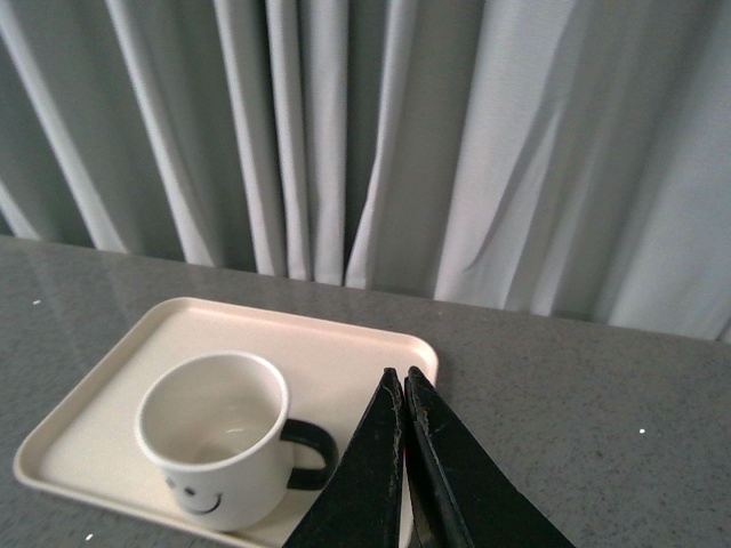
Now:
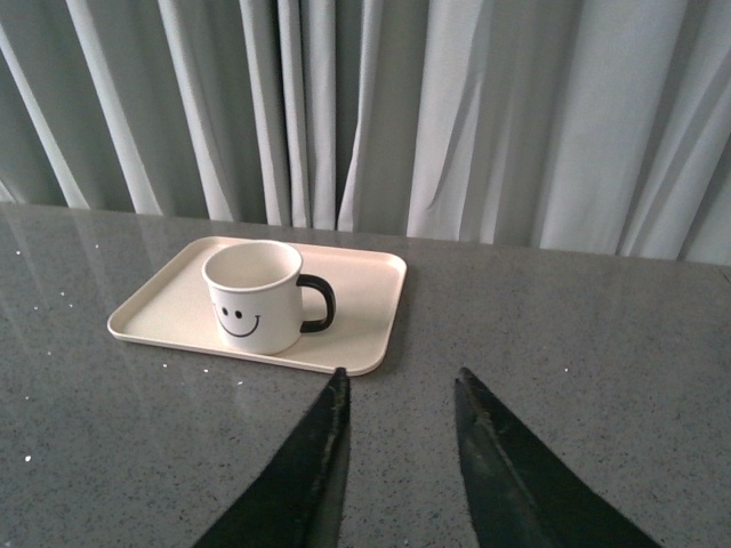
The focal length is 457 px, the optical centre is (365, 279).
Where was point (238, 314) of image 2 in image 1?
[190, 491]
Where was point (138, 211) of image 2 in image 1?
[98, 247]
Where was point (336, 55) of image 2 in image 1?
[348, 64]
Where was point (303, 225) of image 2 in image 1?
[301, 277]
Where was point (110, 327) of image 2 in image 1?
[18, 464]
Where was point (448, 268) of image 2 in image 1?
[492, 358]
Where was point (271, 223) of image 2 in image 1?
[261, 272]
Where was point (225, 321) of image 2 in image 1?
[174, 492]
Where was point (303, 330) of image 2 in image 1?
[290, 486]
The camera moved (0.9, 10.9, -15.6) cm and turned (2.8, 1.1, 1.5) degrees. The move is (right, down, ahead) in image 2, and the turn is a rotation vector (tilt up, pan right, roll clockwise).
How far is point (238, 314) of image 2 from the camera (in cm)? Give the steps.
In image 1: (190, 491)
Lens distortion: small
Without the rotation = (190, 491) rotated by (-2.8, -1.1, -1.5) degrees = (181, 525)
Shift in y = 525 - 314 = 211 px
Pixels from centre = 525 - 279 = 246 px
Depth = (focal length × move down - pixels from centre × move ahead) / shift = (457 × 10.9 - 246 × (-15.6)) / 211 = (4981.3 - (-3837.6)) / 211 = 8818.9 / 211 = 41.8 cm
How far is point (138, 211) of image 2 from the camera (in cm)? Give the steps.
In image 1: (98, 247)
Lens distortion: small
Without the rotation = (98, 247) rotated by (-2.8, -1.1, -1.5) degrees = (86, 276)
Shift in y = 276 - 211 = 65 px
Pixels from centre = 276 - 279 = -3 px
Depth = (focal length × move down - pixels from centre × move ahead) / shift = (457 × 10.9 - (-3) × (-15.6)) / 65 = (4981.3 - 46.8) / 65 = 4934.5 / 65 = 75.9 cm
